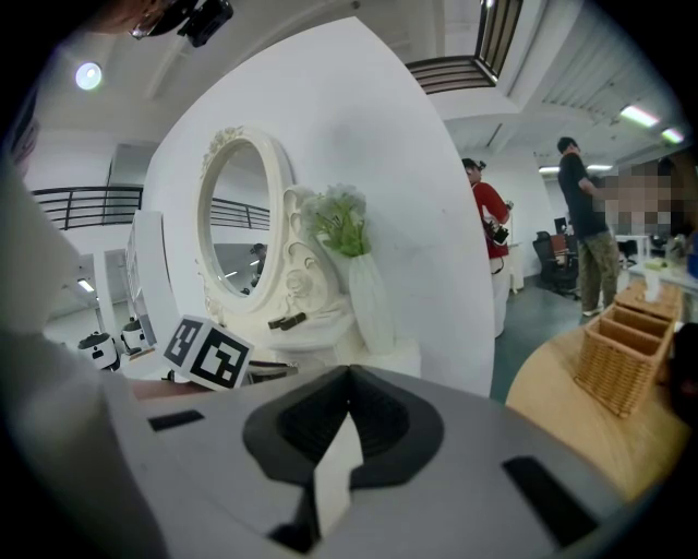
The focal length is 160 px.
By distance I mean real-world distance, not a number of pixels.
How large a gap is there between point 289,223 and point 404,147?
0.321m

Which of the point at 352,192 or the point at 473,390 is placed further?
the point at 473,390

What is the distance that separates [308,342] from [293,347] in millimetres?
27

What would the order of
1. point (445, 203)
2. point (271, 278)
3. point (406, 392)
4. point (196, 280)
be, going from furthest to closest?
1. point (196, 280)
2. point (271, 278)
3. point (445, 203)
4. point (406, 392)

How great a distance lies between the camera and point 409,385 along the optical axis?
0.076m

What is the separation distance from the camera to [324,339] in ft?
0.869

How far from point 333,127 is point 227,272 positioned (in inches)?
24.81

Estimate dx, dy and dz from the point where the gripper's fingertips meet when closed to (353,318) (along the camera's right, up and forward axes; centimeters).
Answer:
(1.4, -2.8, 23.5)

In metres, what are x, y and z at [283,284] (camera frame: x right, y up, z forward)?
(-0.181, -0.012, 0.422)

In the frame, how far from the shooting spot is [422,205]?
31.1cm

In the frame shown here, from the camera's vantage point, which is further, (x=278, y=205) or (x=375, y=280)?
(x=278, y=205)

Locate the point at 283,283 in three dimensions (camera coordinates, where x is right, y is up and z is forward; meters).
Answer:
(-0.180, -0.009, 0.422)

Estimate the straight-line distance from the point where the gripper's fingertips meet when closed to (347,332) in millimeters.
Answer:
196

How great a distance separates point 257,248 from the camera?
0.501 meters

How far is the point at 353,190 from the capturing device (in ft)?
0.794

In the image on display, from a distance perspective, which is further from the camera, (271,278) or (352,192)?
(271,278)

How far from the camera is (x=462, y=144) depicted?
1938mm

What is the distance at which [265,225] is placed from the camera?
18.63 inches

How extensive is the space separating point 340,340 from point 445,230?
0.295 meters

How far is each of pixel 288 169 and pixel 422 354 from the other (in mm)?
581

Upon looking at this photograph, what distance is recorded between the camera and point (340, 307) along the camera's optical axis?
36.8cm

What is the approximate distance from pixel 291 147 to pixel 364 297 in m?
0.464

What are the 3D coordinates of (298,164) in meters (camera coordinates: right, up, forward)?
(-0.144, 0.318, 0.387)

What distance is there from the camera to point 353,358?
12.35 inches

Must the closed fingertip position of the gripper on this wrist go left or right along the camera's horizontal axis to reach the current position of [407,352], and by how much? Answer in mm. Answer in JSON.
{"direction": "right", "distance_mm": 123}

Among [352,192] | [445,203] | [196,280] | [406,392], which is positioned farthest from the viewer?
[196,280]

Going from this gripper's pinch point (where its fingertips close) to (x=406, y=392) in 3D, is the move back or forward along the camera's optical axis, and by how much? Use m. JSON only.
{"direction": "back", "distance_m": 0.037}
